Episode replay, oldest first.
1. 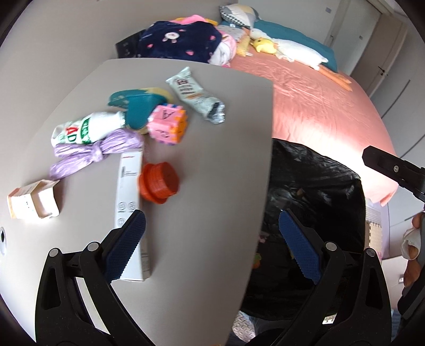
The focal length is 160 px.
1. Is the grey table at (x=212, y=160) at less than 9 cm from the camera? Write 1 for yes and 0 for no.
0
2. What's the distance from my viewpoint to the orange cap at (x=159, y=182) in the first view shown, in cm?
14.9 cm
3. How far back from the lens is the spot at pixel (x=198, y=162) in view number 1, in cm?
20.9 cm
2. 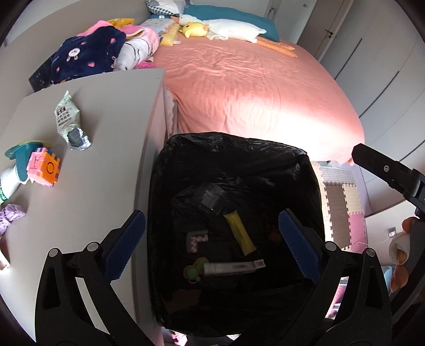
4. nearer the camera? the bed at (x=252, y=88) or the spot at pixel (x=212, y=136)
The spot at pixel (x=212, y=136)
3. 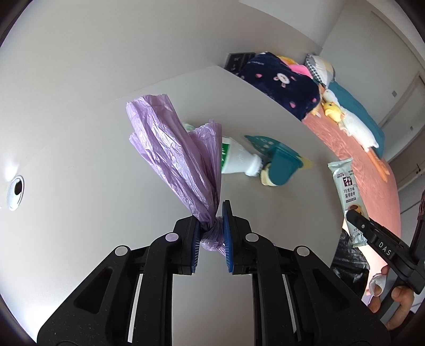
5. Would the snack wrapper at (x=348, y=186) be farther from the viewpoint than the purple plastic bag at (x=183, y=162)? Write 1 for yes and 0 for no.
1
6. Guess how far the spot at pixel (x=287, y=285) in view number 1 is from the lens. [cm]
35.7 cm
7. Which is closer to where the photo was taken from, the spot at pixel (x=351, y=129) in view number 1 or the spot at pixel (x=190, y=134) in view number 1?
The spot at pixel (x=190, y=134) in view number 1
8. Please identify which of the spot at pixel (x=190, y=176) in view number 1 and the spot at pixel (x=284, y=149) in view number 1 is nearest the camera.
The spot at pixel (x=190, y=176) in view number 1
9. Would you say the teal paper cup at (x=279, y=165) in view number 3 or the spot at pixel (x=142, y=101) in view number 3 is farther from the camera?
The teal paper cup at (x=279, y=165) in view number 3
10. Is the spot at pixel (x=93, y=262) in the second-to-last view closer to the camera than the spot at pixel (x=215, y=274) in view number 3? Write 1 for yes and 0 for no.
1
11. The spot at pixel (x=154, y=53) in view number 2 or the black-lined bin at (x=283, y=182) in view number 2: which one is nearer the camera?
The black-lined bin at (x=283, y=182) in view number 2
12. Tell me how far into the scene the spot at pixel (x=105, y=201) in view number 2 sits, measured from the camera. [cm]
15.4 cm
